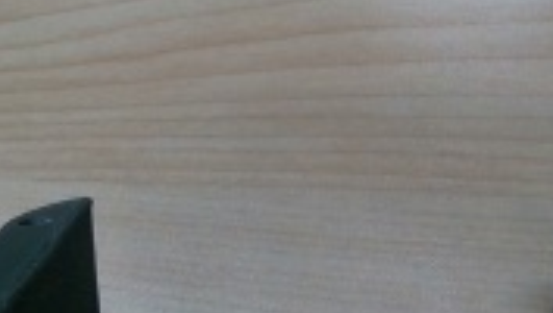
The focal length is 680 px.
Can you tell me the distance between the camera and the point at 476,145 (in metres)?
0.125

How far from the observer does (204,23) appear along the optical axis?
15.5cm

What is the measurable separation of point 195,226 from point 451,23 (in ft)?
0.224

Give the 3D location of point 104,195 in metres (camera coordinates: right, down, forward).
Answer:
(-0.033, 0.008, 0.131)

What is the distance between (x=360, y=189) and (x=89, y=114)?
61mm

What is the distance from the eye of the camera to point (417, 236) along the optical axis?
0.116 metres

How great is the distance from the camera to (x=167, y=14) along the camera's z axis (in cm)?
15.8

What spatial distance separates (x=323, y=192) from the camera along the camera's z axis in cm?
12.4

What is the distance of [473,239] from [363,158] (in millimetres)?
25

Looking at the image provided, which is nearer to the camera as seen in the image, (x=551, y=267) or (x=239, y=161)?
(x=551, y=267)

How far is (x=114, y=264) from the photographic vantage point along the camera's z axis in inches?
4.80

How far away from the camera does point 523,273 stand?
10.9 cm

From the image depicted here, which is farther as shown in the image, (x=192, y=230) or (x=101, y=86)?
(x=101, y=86)

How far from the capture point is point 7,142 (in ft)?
0.471

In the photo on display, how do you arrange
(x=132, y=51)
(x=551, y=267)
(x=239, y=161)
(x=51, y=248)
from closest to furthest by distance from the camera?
(x=51, y=248) → (x=551, y=267) → (x=239, y=161) → (x=132, y=51)

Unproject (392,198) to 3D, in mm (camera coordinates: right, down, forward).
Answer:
(21, 8, 121)

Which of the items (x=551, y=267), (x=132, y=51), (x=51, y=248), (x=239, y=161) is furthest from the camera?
(x=132, y=51)

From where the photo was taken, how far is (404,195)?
121mm

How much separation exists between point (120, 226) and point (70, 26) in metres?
0.059

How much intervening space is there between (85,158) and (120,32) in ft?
0.115

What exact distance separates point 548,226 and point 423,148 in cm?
2.6

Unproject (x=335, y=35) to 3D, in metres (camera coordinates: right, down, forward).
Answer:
(0.013, -0.025, 0.146)

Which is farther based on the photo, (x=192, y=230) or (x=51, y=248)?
(x=192, y=230)
